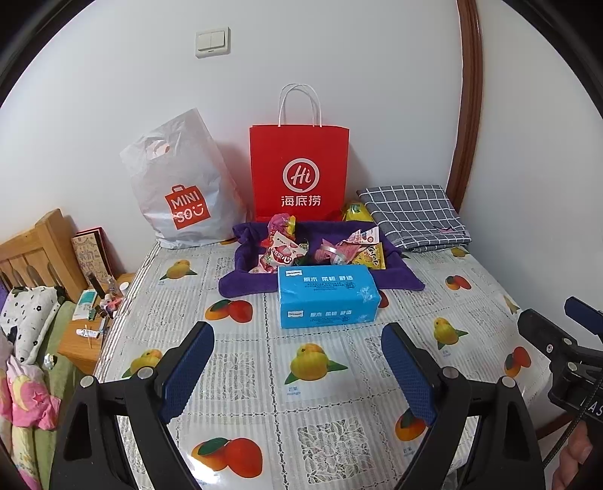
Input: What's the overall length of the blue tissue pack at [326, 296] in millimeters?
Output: 151mm.
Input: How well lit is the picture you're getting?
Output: The scene is brightly and fairly evenly lit, so the things on the table are easy to make out.
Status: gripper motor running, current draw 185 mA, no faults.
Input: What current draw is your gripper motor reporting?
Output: My gripper motor is reporting a current draw of 185 mA.
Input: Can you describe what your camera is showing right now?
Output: I'm looking at a table covered with a fruit-patterned cloth, set against a pale wall. On it are a white plastic bag, a red paper bag, a purple cloth holding wrapped snacks, a blue packet and a folded checked cloth. A bed and a small wooden surface with assorted items are off to the left, and my gripper's dark fingers reach in from the bottom.
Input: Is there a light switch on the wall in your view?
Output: Yes, there is a white light switch high on the wall.
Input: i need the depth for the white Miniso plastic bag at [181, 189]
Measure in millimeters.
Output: 442mm.
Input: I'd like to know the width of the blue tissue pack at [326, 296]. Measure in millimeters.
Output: 99mm.
